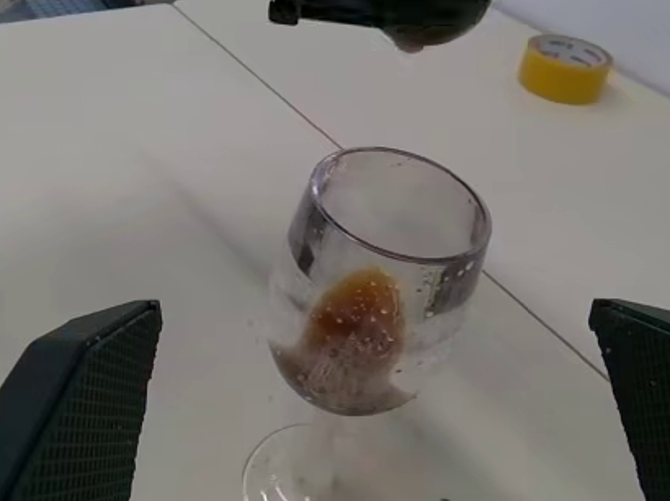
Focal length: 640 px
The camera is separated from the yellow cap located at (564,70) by 60.2 cm.
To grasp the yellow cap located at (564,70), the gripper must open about 8.0 cm.
